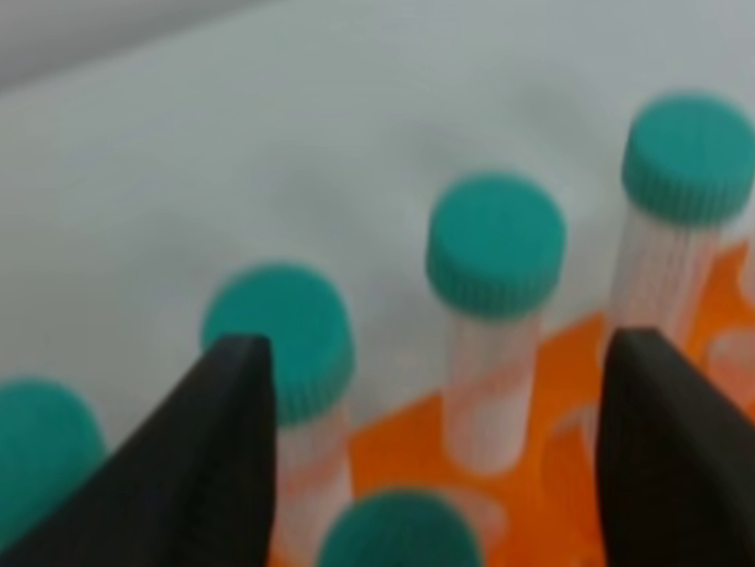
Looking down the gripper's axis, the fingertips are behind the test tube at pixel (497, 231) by 3.8 cm.
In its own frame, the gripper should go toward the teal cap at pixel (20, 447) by 5.5 cm left and 1.6 cm down.
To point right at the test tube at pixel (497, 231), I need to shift 1.0 cm right and 0.3 cm up.
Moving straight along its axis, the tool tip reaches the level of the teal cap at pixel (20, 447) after 1.4 cm.
